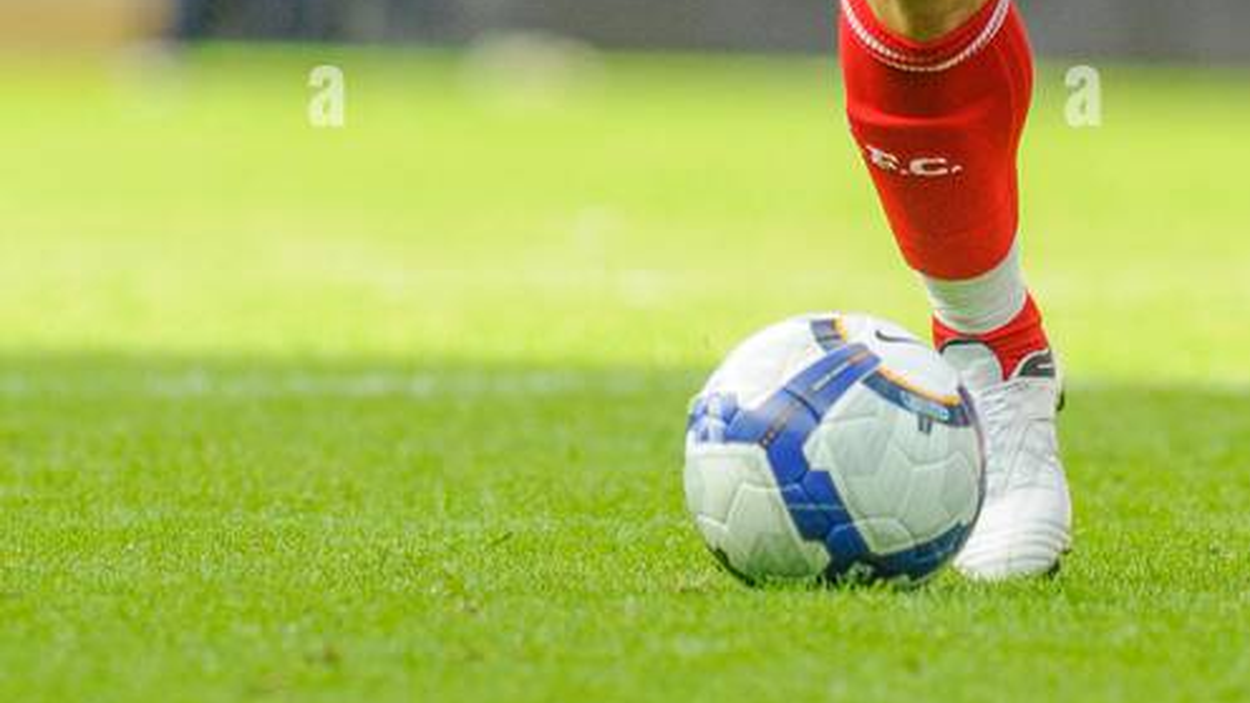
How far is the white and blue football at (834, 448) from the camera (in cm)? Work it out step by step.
Opposite edges: (683, 452), (985, 454)
Physical size ≈ 29.3 cm
Size in the image = sqrt((985 - 683)^2 + (454 - 452)^2) = 302 px
Focal length ≈ 5640 px
Depth = focal length * physical size / size in the image = 5640 * 29.3 / 302 = 547.2 cm
